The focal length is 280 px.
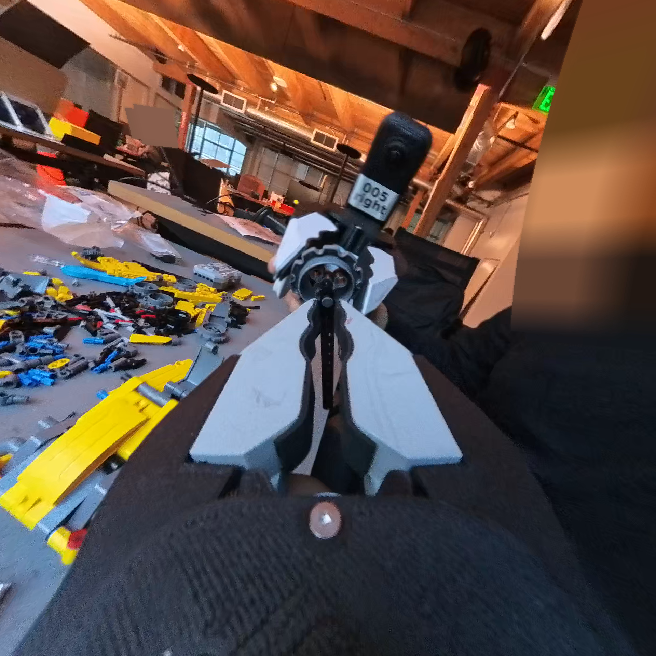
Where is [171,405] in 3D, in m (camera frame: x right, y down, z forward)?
(-0.101, 0.050, 0.177)

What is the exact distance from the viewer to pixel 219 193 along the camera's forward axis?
44.88 inches

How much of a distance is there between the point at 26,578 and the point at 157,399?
8.9 cm

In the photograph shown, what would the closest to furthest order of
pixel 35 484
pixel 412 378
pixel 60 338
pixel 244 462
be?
pixel 244 462 → pixel 412 378 → pixel 35 484 → pixel 60 338

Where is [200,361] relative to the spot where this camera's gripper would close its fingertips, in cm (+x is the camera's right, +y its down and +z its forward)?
(-10.6, 4.3, 7.6)

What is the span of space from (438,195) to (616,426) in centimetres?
396.2

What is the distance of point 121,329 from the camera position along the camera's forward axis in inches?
12.34

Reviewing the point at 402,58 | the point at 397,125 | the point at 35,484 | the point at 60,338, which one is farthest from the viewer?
the point at 402,58

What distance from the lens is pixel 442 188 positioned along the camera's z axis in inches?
137.37

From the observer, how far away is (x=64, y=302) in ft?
1.030

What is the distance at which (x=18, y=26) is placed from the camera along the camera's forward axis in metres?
1.169

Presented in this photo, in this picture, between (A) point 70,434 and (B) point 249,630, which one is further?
(A) point 70,434

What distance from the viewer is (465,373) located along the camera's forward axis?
0.392 m

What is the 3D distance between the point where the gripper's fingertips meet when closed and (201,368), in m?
0.137

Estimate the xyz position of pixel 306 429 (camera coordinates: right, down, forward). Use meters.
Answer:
(-0.006, 0.027, 0.073)

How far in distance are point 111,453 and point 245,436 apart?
0.136 metres

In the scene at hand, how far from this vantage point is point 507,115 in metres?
4.089

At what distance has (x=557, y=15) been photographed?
2.289 m

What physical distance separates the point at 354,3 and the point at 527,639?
4774 mm

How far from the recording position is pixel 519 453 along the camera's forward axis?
0.213ft

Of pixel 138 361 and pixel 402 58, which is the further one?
pixel 402 58

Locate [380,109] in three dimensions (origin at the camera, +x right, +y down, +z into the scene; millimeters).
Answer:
(912, -3804, 4784)

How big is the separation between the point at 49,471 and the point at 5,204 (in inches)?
17.91

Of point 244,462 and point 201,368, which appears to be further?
point 201,368

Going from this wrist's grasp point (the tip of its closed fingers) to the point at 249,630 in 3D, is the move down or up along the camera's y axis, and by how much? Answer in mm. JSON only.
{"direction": "down", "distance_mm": 57}

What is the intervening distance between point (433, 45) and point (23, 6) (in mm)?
3622

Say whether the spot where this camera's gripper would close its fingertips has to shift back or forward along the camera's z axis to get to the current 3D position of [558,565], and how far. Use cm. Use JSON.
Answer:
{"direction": "back", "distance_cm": 10.5}
